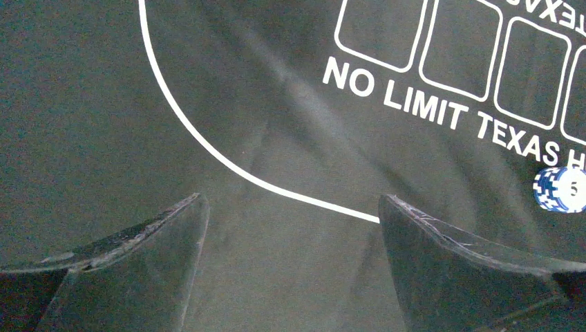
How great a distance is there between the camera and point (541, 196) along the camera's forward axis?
26.5 centimetres

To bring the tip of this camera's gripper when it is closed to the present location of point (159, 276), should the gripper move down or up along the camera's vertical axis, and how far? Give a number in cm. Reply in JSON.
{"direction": "down", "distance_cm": 1.9}

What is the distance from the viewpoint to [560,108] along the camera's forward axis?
281 millimetres

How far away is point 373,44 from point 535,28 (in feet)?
0.559

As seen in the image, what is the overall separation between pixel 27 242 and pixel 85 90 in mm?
104

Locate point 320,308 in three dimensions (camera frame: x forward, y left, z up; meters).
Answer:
(0.224, -0.019, -0.107)

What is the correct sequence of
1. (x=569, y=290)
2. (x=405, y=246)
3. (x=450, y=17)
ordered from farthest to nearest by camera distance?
(x=450, y=17), (x=405, y=246), (x=569, y=290)

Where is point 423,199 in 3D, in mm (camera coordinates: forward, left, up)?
(247, -107, -27)

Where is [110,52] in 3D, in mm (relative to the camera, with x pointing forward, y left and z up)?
(203, 128, 79)

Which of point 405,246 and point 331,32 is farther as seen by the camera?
point 331,32

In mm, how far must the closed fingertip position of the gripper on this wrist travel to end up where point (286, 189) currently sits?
74

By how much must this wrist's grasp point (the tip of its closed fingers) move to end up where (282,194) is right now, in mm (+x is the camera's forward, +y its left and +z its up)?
(73, 7, -3)

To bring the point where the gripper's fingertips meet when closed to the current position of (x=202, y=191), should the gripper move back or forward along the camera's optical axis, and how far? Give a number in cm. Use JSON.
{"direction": "forward", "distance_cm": 6.2}

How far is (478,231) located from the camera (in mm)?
256

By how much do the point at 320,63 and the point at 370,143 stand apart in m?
0.075

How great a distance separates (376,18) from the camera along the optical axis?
0.806 ft

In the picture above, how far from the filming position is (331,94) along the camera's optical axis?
0.769 ft

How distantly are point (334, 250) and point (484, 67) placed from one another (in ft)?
0.694

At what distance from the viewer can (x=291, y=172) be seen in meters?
0.225

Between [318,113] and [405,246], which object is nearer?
[405,246]

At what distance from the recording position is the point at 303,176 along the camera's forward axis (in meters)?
0.227

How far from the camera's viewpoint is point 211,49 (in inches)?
8.55

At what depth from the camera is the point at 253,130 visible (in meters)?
0.220

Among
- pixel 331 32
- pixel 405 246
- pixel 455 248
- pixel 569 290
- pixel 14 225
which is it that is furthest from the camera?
pixel 331 32

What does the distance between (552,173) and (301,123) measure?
23.0cm

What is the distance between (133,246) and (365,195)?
7.19 inches

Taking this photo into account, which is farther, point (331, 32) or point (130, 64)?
point (331, 32)
